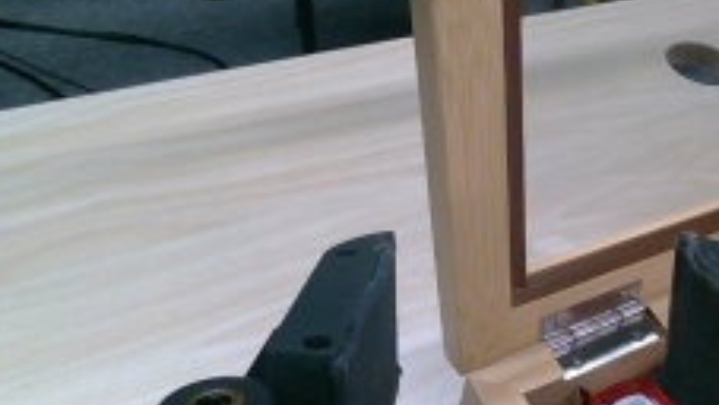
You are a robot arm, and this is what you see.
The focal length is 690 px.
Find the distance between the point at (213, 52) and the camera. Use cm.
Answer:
Around 150.6 cm.
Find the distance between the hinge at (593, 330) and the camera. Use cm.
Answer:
Around 20.2 cm.
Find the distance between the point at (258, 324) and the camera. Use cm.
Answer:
Around 29.4 cm.
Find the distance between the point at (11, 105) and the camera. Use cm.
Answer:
Around 137.3 cm.
